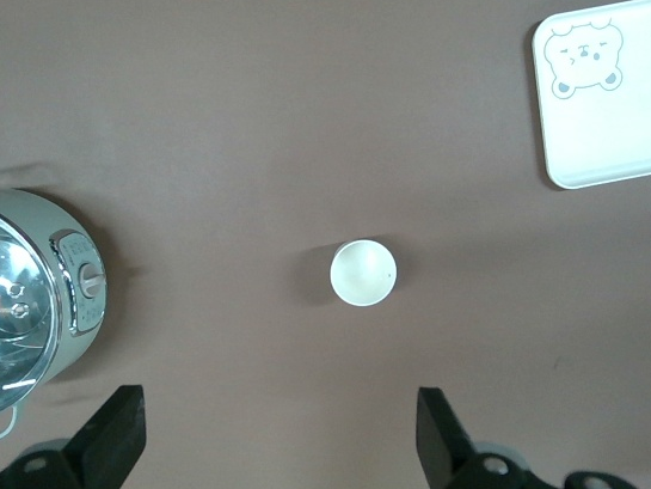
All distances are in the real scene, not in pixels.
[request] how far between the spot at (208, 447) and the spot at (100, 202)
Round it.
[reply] Straight line: 14 inches.
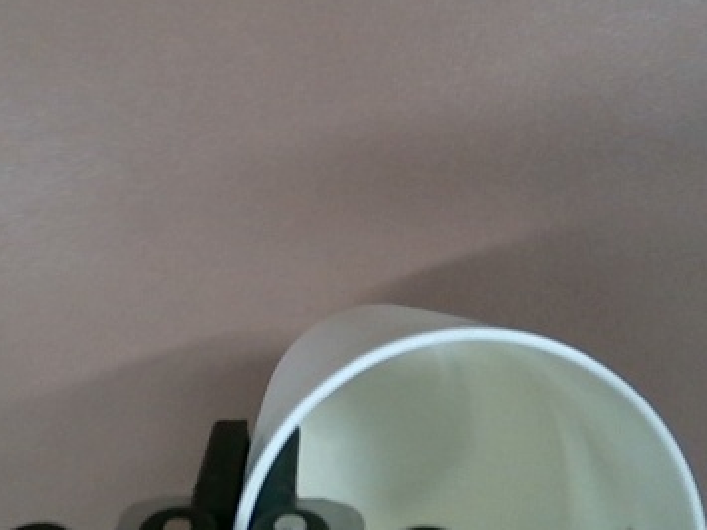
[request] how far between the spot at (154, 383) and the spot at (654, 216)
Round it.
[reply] Straight line: 7 inches.
